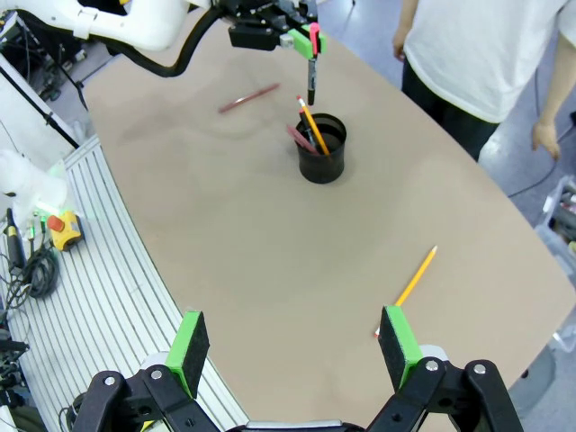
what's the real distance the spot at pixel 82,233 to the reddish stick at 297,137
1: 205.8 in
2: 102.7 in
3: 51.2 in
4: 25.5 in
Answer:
4
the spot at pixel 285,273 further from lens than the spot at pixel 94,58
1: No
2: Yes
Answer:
1
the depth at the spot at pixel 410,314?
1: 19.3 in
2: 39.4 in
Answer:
1
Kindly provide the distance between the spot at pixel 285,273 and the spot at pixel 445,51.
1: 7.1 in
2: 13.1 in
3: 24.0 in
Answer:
3
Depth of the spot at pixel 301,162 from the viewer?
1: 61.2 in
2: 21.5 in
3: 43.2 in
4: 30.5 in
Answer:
2
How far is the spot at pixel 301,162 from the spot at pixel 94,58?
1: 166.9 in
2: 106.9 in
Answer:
2
